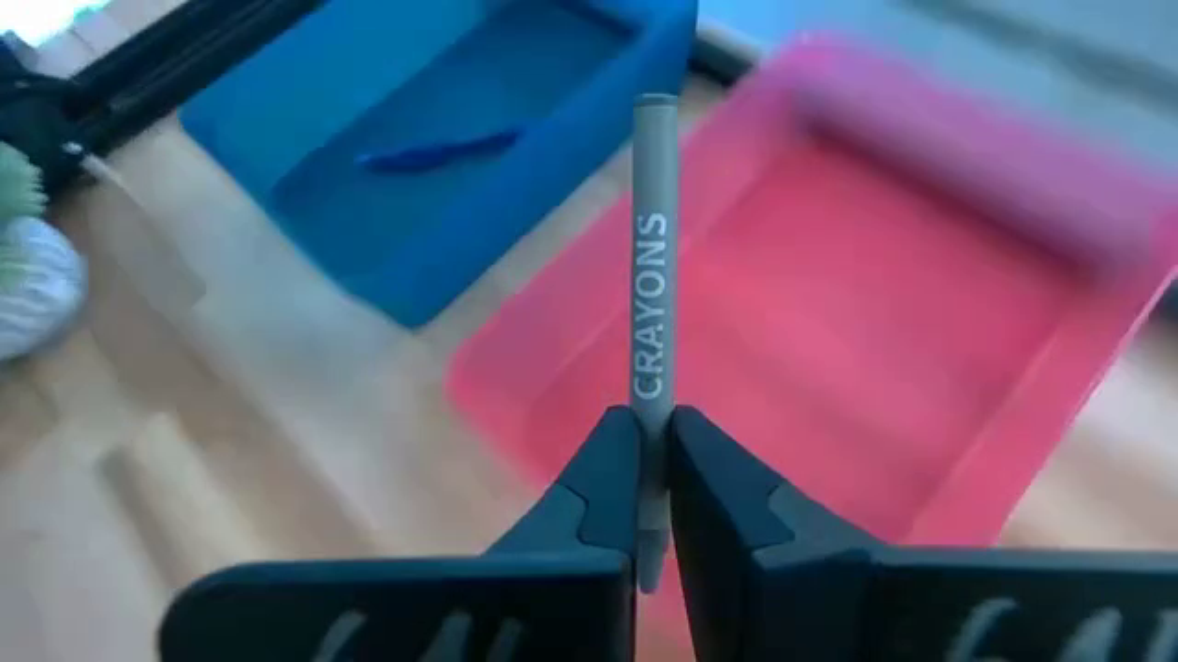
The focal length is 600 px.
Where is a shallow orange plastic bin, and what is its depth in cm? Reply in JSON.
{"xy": [926, 267], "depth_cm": 30.3}
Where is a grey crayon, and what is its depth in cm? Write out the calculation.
Pixel: (656, 109)
Opposite edges: (646, 591), (658, 94)
Size in pixels = sqrt((658 - 646)^2 + (591 - 94)^2) = 497 px
Physical size ≈ 8.1 cm
Distance from the camera = focal length * physical size / size in pixels = 600 * 8.1 / 497 = 9.8 cm
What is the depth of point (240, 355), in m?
0.335
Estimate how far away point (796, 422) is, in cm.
27.7
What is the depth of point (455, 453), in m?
0.293
